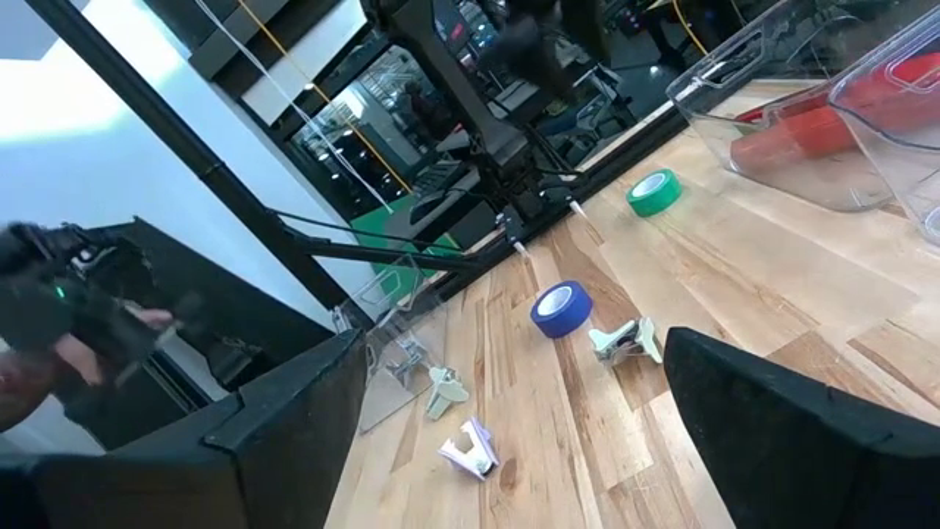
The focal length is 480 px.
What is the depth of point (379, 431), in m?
0.588
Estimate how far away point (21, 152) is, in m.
2.666
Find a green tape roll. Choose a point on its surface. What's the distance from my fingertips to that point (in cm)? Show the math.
Where the fingertips would meet: at (527, 346), depth ~ 10.9 cm
Green tape roll: at (654, 193), depth ~ 55.0 cm
Ahead = object depth - fingertip depth = 55.0 - 10.9 = 44.1 cm
Right of the fingertips ~ 18.9 cm
Down from the fingertips ~ -10.0 cm
Total distance = sqrt(ahead**2 + right**2 + down**2) = sqrt(44.1**2 + 18.9**2 + (-10.0)**2) = 49.0 cm
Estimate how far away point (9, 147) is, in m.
2.644
